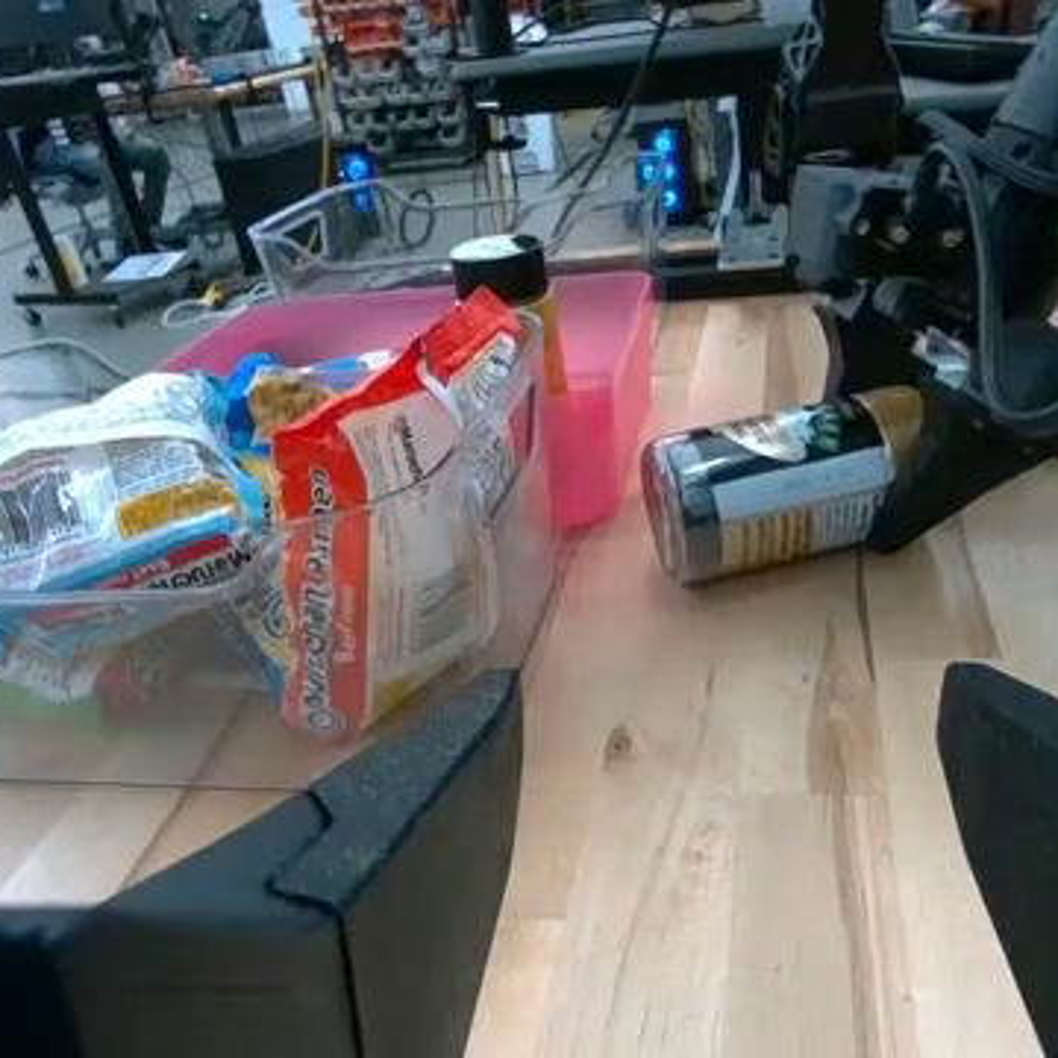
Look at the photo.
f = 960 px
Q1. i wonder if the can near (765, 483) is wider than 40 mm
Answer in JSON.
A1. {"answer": true}

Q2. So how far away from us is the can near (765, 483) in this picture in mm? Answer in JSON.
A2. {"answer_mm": 368}

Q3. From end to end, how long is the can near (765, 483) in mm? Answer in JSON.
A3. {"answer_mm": 102}

